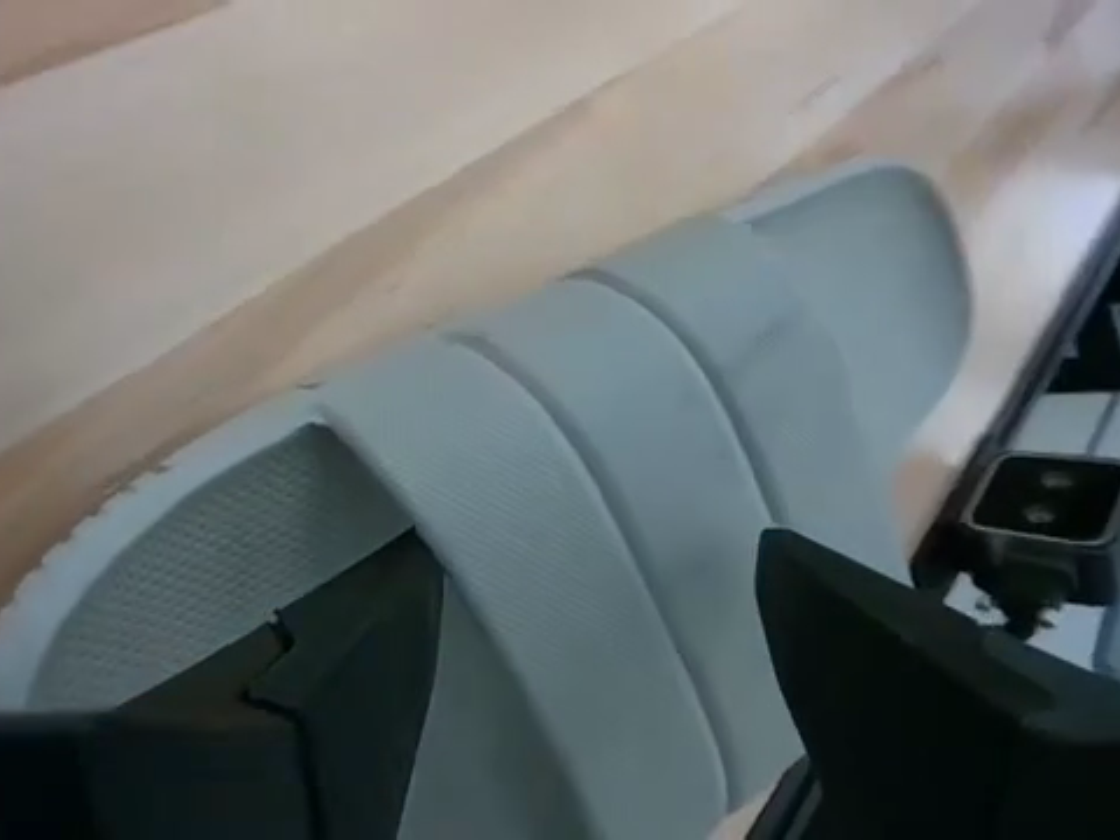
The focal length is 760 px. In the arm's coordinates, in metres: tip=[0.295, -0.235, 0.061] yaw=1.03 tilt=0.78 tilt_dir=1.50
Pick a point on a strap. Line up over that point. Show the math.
Strap: at (575, 537)
Where the gripper would land: (604, 558)
Offset right in the image ≈ -0.005 m
Offset up in the image ≈ 0.004 m
Image right, in the arm's axes = (cos(yaw), sin(yaw)) = (cos(1.03), sin(1.03)) = (0.515, 0.857)
Image up, in the arm's axes = (-sin(yaw), cos(yaw)) = (-0.857, 0.515)
Move = offset right · image right + offset up · image up = -0.005 · (0.515, 0.857) + 0.004 · (-0.857, 0.515) = (-0.006, -0.002) m
Target = tip + move = (0.295, -0.235) + (-0.006, -0.002) = (0.289, -0.237) m
Distance to move = √((-0.006)² + (-0.002)²) = 0.006 m
Lined up before moving (within 0.02 m)? 0.006 < 0.02, so yes
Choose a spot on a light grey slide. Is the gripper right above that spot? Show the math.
Light grey slide: at (551, 444)
Where the gripper would land: (604, 558)
Offset right in the image ≈ -0.008 m
Offset up in the image ≈ 0.017 m
Image right, in the arm's axes = (cos(yaw), sin(yaw)) = (cos(1.03), sin(1.03)) = (0.515, 0.857)
Image up, in the arm's axes = (-sin(yaw), cos(yaw)) = (-0.857, 0.515)
Move = offset right · image right + offset up · image up = -0.008 · (0.515, 0.857) + 0.017 · (-0.857, 0.515) = (-0.019, 0.002) m
Target = tip + move = (0.295, -0.235) + (-0.019, 0.002) = (0.276, -0.233) m
Distance to move = √((-0.019)² + 0.002²) = 0.019 m
Lined up (within 0.02 m)? 0.019 < 0.02, so yes
